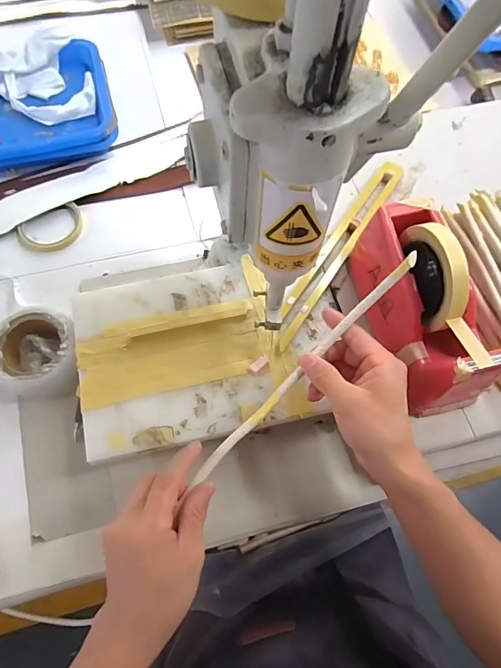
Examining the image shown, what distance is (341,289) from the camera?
0.501 meters

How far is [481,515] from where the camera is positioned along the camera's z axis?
1151mm

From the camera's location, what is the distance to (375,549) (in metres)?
0.584

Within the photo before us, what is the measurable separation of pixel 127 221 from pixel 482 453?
21.46 inches

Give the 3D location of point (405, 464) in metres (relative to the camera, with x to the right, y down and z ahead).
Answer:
(0.126, 0.108, 0.343)

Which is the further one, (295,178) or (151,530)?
(151,530)

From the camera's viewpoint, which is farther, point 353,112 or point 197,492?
point 197,492

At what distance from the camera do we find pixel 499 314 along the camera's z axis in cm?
43.9

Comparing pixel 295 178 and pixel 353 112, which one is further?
pixel 295 178

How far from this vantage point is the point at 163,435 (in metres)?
0.417

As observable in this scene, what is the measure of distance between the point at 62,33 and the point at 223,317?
568mm

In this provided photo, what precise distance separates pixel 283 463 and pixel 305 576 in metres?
0.214

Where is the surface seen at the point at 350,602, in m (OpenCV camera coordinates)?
(0.121, 0.327, 0.493)

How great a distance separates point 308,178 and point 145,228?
401mm

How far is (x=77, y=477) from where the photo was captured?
0.444 metres

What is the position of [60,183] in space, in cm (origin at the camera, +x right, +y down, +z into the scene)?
(-27.3, -21.2, 60.9)

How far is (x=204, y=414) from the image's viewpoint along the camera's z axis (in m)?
0.430

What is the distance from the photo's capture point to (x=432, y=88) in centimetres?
27.4

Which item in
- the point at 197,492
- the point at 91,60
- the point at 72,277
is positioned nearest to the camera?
the point at 197,492

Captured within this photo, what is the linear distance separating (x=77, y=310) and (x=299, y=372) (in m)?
0.264

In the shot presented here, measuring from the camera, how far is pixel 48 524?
1.369 ft

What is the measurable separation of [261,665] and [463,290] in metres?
0.438

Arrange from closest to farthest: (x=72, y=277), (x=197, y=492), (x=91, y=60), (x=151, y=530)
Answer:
(x=151, y=530)
(x=197, y=492)
(x=72, y=277)
(x=91, y=60)
